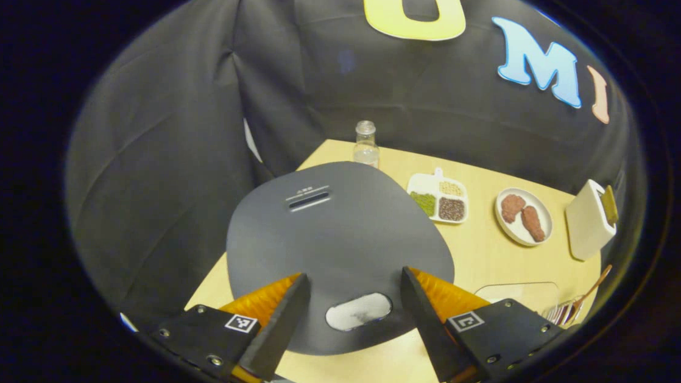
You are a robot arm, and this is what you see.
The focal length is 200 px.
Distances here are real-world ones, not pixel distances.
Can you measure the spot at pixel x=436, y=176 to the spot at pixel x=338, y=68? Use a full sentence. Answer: Taking depth into account, the spot at pixel x=436, y=176 and the spot at pixel x=338, y=68 are 20.3in apart.
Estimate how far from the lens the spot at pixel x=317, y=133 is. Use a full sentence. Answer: From where the picture was taken, the spot at pixel x=317, y=133 is about 31.0in away.
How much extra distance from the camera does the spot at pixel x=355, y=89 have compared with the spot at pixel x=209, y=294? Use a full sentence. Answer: The range offset of the spot at pixel x=355, y=89 beyond the spot at pixel x=209, y=294 is 10.1in.
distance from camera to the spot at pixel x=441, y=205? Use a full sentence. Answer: The spot at pixel x=441, y=205 appears at a camera distance of 17.8in.
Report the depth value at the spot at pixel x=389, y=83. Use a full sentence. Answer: In this image, the depth of the spot at pixel x=389, y=83 is roughly 20.4in.
